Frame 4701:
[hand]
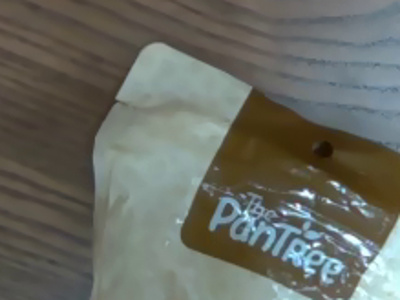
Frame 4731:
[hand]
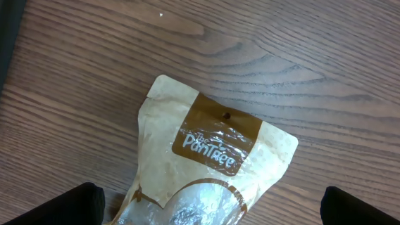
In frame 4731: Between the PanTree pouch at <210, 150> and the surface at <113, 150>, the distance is 0.10 metres.
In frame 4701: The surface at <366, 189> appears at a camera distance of 0.21 metres.
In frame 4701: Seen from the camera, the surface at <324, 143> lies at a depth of 0.22 metres.
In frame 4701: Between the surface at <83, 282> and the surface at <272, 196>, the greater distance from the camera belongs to the surface at <83, 282>.
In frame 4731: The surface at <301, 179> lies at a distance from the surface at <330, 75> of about 0.11 metres.
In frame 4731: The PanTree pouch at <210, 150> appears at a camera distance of 0.21 metres.
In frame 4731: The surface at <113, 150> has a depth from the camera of 0.24 metres.
